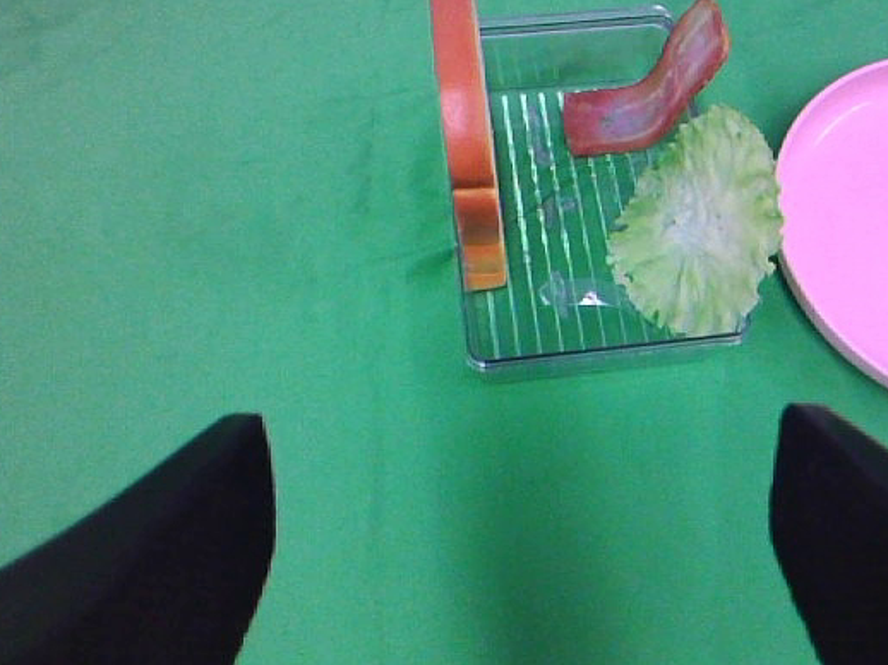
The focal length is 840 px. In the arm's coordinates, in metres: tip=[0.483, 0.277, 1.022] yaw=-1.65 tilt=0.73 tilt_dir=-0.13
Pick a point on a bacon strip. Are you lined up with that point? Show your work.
Bacon strip: pixel (616, 120)
Spot straight below the gripper: (473, 541)
Offset right in the picture ≈ 0.075 m
Offset up in the picture ≈ 0.229 m
Picture right, in the arm's axes = (cos(yaw), sin(yaw)) = (cos(-1.65), sin(-1.65)) = (-0.079, -0.997)
Picture up, in the arm's axes = (-sin(yaw), cos(yaw)) = (0.997, -0.079)
Move = offset right × picture right + offset up × picture up = 0.075 × (-0.079, -0.997) + 0.229 × (0.997, -0.079) = (0.222, -0.093) m
New position = tip + move = (0.483, 0.277) + (0.222, -0.093) = (0.705, 0.184) m
Length of the move = √(0.222² + (-0.093)²) = 0.241 m
Lined up (within 0.02 m)? 0.241 ≥ 0.02, so no
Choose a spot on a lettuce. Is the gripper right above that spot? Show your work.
Lettuce: pixel (696, 237)
Spot straight below the gripper: (473, 541)
Offset right in the picture ≈ 0.108 m
Offset up in the picture ≈ 0.145 m
Picture right, in the arm's axes = (cos(yaw), sin(yaw)) = (cos(-1.65), sin(-1.65)) = (-0.079, -0.997)
Picture up, in the arm's axes = (-sin(yaw), cos(yaw)) = (0.997, -0.079)
Move = offset right × picture right + offset up × picture up = 0.108 × (-0.079, -0.997) + 0.145 × (0.997, -0.079) = (0.136, -0.119) m
New position = tip + move = (0.483, 0.277) + (0.136, -0.119) = (0.619, 0.158) m
Length of the move = √(0.136² + (-0.119)²) = 0.181 m
Lined up (within 0.02 m)? 0.181 ≥ 0.02, so no
